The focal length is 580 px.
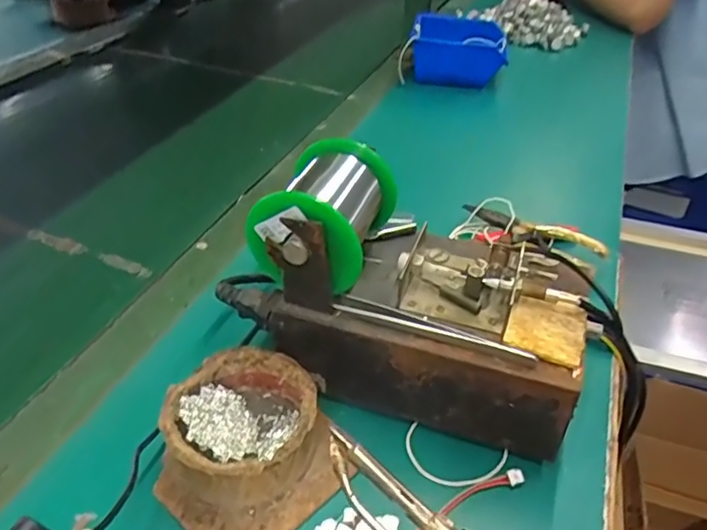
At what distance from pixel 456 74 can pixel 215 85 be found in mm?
382

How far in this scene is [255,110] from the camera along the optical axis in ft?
2.117

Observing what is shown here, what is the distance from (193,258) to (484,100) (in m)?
0.522

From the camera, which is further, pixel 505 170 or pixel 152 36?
pixel 152 36

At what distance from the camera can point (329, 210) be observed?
30.8 centimetres

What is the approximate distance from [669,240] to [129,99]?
1.079m

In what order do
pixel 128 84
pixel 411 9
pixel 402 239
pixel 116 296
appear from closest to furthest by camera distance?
pixel 402 239 < pixel 116 296 < pixel 411 9 < pixel 128 84

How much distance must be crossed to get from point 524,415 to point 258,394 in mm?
164

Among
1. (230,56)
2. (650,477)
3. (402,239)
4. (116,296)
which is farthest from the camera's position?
(230,56)

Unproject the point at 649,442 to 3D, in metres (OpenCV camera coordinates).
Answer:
(0.505, 0.303, 0.996)

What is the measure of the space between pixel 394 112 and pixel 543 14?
357mm

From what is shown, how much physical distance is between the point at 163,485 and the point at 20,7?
1.135m

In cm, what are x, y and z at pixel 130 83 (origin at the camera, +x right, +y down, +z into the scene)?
(-36.0, -29.4, 94.3)

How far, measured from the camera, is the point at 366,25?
0.919m

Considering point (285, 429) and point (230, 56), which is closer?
point (285, 429)

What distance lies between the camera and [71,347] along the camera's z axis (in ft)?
1.413

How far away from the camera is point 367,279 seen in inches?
14.88

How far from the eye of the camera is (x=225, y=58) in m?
1.304

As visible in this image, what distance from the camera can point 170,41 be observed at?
3.711 feet

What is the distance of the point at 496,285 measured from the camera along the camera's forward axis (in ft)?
1.146

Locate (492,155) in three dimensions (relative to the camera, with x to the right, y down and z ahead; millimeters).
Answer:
(228, -179, 954)

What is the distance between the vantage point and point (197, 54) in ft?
3.984

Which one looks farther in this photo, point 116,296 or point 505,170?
point 505,170
